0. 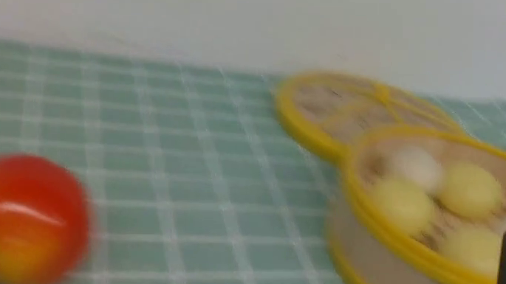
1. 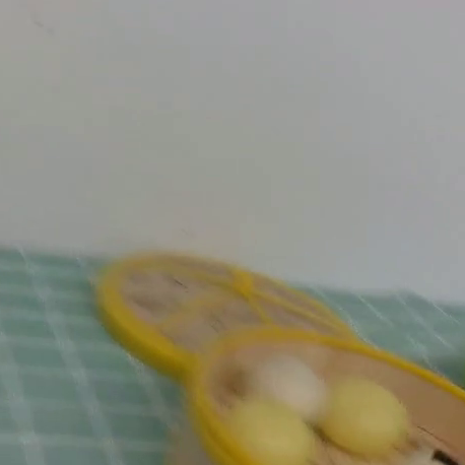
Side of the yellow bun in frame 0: right.
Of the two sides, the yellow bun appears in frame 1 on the right.
